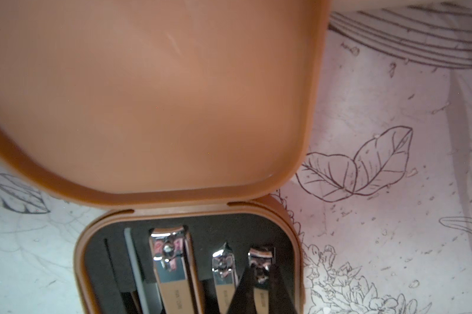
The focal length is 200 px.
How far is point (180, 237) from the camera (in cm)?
9.4
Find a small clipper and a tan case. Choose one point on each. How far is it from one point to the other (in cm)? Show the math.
Small clipper: pixel (171, 242), depth ≈ 9.5 cm
Tan case: pixel (149, 98), depth ≈ 7.1 cm
Difference across the image ≈ 5.7 cm
Depth difference = 9.5 - 7.1 = 2.4 cm
Total distance = sqrt(difference across the image^2 + depth difference^2) = sqrt(5.7^2 + 2.4^2) = 6.2 cm
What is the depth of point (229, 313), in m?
0.07
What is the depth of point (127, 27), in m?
0.06
